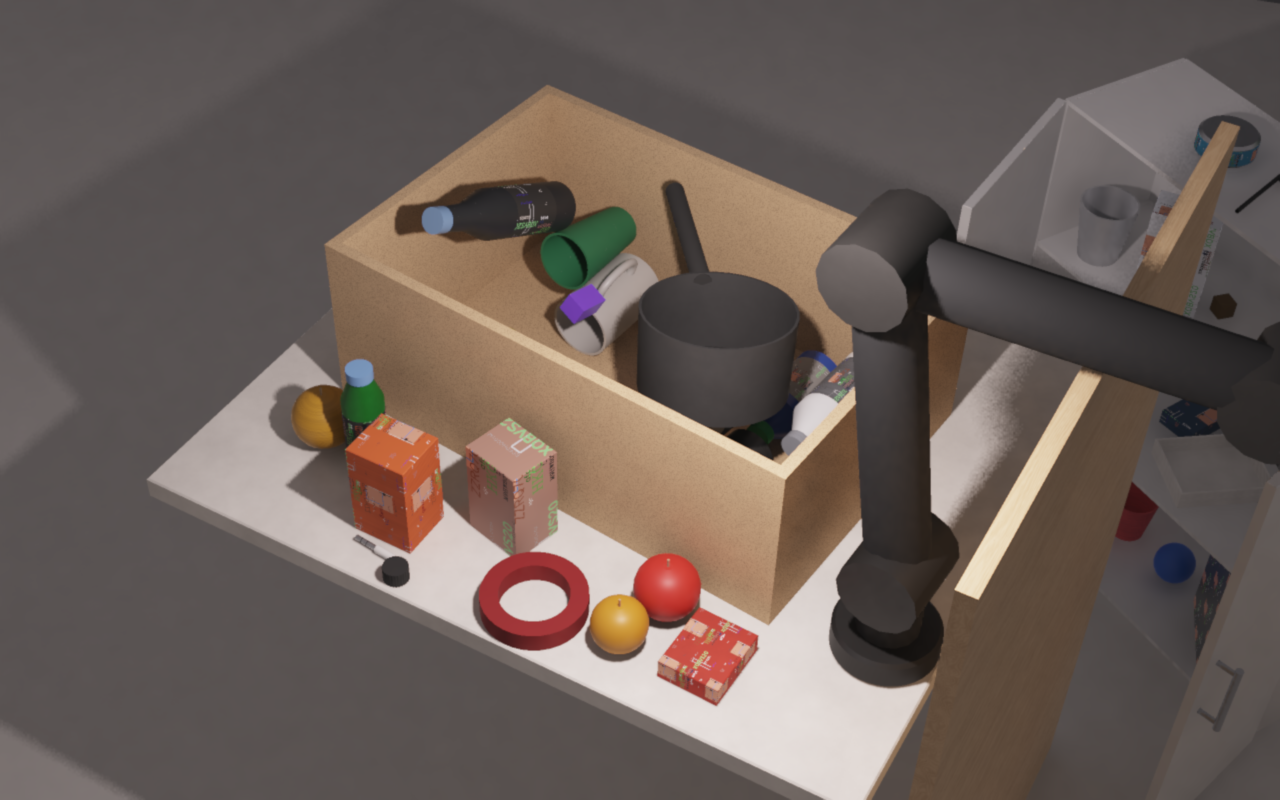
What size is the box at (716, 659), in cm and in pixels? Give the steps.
Physical size ~ 7.5 cm
Endpoints: (675, 639), (740, 672)
Size in the image = sqrt((740 - 675)**2 + (672 - 639)**2) = 73 px
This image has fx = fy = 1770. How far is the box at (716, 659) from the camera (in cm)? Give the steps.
Depth = focal length * physical size / size in the image = 1770 * 7.5 / 73 = 181.8 cm
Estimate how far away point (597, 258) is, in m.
2.12
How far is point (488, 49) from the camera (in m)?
4.05
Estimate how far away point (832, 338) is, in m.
2.12
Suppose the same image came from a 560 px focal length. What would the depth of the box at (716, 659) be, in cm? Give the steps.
Depth = focal length * physical size / size in the image = 560 * 7.5 / 73 = 57.5 cm
